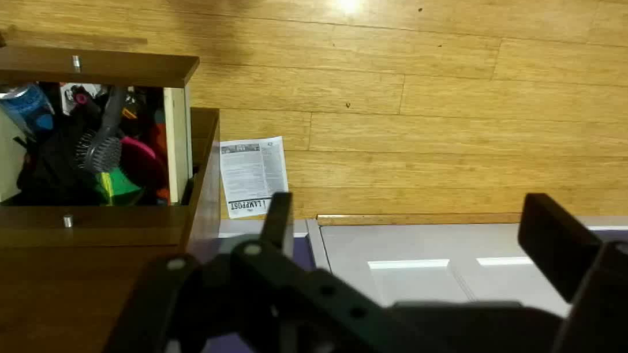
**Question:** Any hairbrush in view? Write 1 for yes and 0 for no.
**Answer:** 1

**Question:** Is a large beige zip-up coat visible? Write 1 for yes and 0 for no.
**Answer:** 0

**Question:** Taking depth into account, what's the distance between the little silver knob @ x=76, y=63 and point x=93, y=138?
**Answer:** Around 12.7 centimetres.

